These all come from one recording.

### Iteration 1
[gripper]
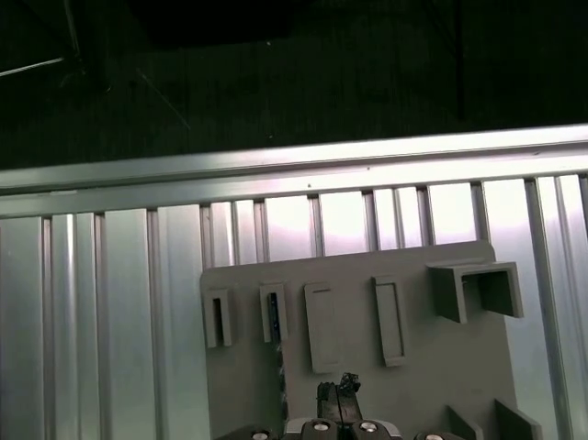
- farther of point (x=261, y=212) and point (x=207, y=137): point (x=207, y=137)

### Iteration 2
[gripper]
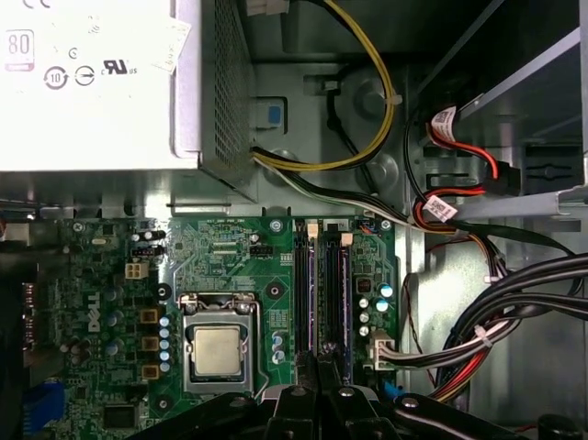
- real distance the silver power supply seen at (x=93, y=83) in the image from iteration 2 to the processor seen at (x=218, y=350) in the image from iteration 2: 18.2 centimetres
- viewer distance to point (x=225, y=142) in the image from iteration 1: 102.1 centimetres
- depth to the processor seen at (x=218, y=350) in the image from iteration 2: 23.6 centimetres
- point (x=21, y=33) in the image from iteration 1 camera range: 105.3 centimetres
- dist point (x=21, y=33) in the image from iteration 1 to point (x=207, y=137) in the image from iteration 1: 63.6 centimetres
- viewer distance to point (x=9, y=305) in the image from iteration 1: 25.4 centimetres
